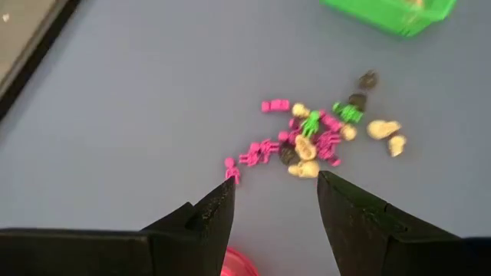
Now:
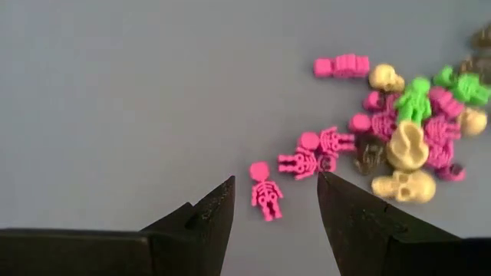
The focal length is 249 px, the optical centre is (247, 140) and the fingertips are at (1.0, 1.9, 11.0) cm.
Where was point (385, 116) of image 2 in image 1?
[296, 132]
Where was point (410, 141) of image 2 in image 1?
[302, 146]
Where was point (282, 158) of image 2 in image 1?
[241, 155]
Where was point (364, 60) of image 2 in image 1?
[285, 102]
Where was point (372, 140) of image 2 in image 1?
[287, 145]
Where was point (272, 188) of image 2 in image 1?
[235, 171]
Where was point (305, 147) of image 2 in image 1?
[252, 150]
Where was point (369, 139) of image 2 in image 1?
[286, 145]
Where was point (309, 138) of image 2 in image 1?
[255, 145]
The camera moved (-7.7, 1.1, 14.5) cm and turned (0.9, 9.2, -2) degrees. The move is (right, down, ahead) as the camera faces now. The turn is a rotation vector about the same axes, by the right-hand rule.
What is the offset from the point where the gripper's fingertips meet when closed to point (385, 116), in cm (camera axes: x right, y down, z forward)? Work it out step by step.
In image 1: (296, 132)
Lens distortion: small
Without the rotation = (296, 132) rotated by (-0.9, -9.2, 2) degrees = (256, 137)
Parallax in x = 256 - 385 = -129 px
Pixels from centre = 256 - 247 = 9 px
Depth = (focal length · move right - pixels from centre · move ahead) / parallax = (249 · (-7.7) - 9 · 14.5) / (-129) = (-1917.3 - 130.5) / (-129) = -2047.8 / (-129) = 15.9 cm
Right of the camera = (x - centre x) · depth / focal length = (385 - 247) · 15.9 / 249 = 8.8 cm
Down from the camera = (y - centre y) · depth / focal length = (116 - 140) · 15.9 / 249 = -1.5 cm
Offset = (right, down, depth) - fingertips = (8.8, -1.5, 15.9) - (1.0, 1.9, 11.0) = (7.8, -3.4, 4.9) cm
Would the fingertips close on that exact spot? no
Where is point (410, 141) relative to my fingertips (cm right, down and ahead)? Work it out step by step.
In image 1: (302, 146)
Lens distortion: small
Without the rotation = (302, 146) rotated by (-0.9, -9.2, 2) degrees = (261, 151)
Parallax in x = 261 - 410 = -149 px
Pixels from centre = 261 - 247 = 14 px
Depth = (focal length · move right - pixels from centre · move ahead) / parallax = (249 · (-7.7) - 14 · 14.5) / (-149) = (-1917.3 - 203) / (-149) = -2120.3 / (-149) = 14.2 cm
Right of the camera = (x - centre x) · depth / focal length = (410 - 247) · 14.2 / 249 = 9.3 cm
Down from the camera = (y - centre y) · depth / focal length = (141 - 140) · 14.2 / 249 = 0.1 cm
Offset = (right, down, depth) - fingertips = (9.3, 0.1, 14.2) - (1.0, 1.9, 11.0) = (8.3, -1.8, 3.2) cm
Would the fingertips close on that exact spot? no
